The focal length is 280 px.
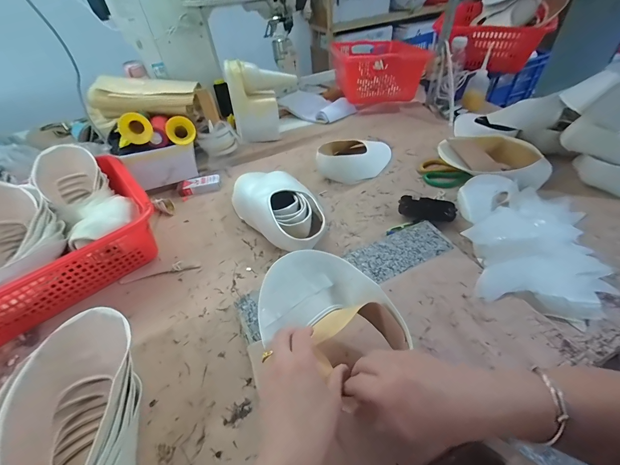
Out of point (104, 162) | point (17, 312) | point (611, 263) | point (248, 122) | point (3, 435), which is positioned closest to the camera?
point (3, 435)

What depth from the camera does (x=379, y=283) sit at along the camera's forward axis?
0.471 metres

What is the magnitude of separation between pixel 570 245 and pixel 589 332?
0.159 m

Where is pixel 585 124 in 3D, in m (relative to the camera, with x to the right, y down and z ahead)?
(0.537, -0.212, 0.553)

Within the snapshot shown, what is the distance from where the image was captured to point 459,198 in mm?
561

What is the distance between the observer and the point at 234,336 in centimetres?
44.3

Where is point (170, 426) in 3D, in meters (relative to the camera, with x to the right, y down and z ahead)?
(-0.178, 0.249, 0.363)

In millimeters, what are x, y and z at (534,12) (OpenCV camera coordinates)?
(655, -640, 825)

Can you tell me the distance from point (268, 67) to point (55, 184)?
0.748 meters

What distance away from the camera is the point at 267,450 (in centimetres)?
24.3

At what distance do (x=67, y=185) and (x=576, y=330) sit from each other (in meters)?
0.952

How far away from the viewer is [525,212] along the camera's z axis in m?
0.536

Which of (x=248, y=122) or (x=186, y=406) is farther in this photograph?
(x=248, y=122)

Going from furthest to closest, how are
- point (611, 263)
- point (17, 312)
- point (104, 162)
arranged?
point (104, 162) > point (611, 263) > point (17, 312)

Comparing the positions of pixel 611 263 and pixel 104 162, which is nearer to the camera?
pixel 611 263

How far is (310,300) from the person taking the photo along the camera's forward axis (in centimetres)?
39.2

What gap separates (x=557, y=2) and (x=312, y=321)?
1.037 metres

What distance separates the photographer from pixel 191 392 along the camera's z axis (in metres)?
0.390

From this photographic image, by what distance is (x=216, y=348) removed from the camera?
0.432 meters

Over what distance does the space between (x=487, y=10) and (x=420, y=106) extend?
37.9 centimetres

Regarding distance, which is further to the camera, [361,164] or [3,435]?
[361,164]

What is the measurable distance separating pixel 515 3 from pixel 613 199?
65.3 cm

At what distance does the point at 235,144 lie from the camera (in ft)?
2.583
